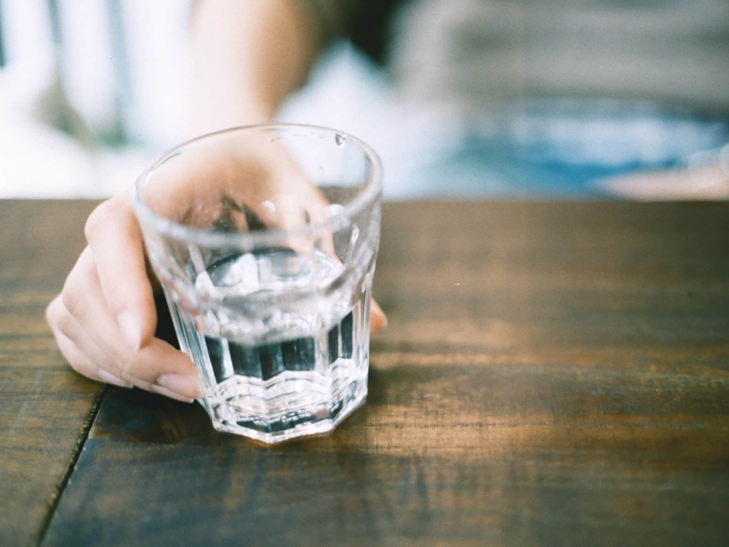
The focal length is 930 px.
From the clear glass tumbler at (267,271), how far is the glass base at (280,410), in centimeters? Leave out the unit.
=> 4.9
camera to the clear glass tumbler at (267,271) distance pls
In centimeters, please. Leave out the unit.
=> 33.3
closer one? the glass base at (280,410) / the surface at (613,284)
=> glass base at (280,410)
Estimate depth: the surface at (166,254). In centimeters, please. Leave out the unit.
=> 30.6
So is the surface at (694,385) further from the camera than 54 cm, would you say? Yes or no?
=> No.
